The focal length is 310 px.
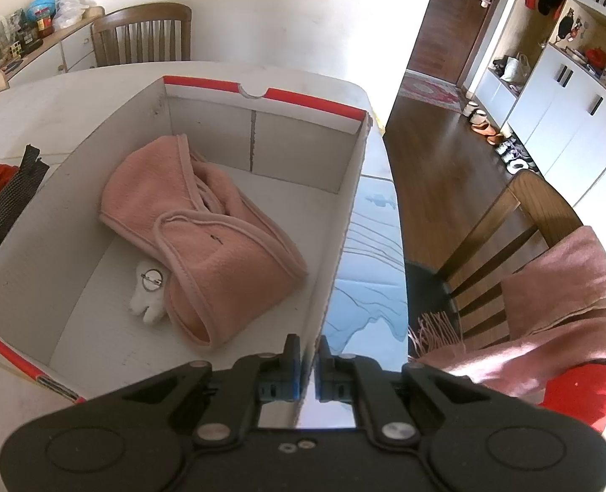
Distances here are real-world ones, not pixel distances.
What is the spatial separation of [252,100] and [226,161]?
0.09 meters

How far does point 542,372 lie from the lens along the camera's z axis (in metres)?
0.33

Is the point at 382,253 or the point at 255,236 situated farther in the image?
the point at 382,253

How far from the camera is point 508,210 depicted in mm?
491

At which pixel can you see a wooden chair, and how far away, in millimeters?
(141, 32), 889 millimeters

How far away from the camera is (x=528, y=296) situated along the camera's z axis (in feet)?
1.34

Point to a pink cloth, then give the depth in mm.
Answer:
[200,230], 218 mm

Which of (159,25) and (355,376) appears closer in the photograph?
(355,376)

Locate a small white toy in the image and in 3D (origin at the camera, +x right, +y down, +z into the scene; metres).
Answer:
(147, 293), at (-0.119, 0.034, 0.217)

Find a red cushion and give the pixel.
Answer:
(579, 393)

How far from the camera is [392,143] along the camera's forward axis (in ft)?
5.69

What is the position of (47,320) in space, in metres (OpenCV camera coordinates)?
(-0.193, 0.051, 0.172)

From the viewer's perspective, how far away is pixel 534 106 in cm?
157.7

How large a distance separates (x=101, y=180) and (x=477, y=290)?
3.744 ft

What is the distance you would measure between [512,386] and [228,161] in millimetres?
527

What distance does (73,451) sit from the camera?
0.04 meters

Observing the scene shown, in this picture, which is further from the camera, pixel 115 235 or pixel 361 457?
pixel 115 235

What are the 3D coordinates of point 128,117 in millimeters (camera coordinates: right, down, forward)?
(-154, -117, 230)

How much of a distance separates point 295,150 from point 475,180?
1.75 metres

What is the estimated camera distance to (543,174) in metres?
1.56

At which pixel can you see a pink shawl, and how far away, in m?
(567,301), 0.329 m

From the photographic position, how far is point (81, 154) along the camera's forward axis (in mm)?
176
